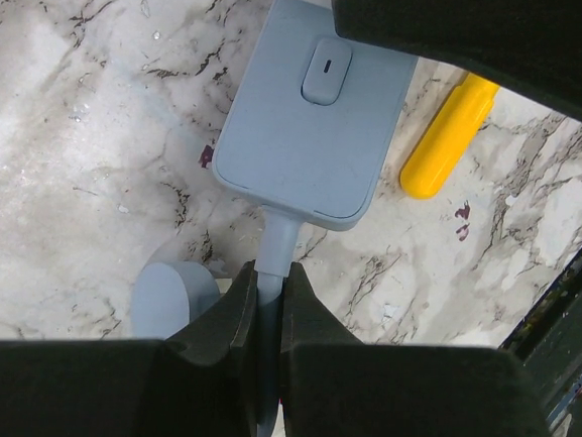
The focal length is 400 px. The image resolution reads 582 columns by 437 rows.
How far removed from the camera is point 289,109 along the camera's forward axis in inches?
4.03

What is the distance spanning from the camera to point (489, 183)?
0.213m

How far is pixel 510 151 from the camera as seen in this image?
0.213 metres

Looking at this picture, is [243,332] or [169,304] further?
[169,304]

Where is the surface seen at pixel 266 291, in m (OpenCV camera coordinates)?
(-0.007, 0.021, 0.112)

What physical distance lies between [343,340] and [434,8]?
6.7cm

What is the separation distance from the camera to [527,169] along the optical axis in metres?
0.220

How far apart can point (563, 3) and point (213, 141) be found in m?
0.121

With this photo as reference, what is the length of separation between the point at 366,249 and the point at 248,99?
0.369ft

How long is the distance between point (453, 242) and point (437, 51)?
0.150 metres

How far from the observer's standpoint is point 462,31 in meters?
0.076

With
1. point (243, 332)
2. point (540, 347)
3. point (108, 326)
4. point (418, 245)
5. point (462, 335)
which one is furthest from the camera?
point (540, 347)

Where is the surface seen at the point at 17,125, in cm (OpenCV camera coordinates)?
(-9.3, -3.2, 13.4)

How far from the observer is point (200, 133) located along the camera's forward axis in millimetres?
155

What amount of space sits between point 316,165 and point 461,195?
136 mm

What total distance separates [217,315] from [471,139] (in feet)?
0.483

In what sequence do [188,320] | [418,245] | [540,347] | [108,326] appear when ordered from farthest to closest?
1. [540,347]
2. [418,245]
3. [108,326]
4. [188,320]

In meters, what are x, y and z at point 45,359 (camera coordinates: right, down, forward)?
(-0.021, 0.012, 0.034)

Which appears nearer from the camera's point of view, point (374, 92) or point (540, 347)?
point (374, 92)

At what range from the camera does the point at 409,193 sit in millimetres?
186

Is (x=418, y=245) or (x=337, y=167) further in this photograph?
(x=418, y=245)

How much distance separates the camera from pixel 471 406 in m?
0.031

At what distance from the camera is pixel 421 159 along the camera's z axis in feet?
0.594
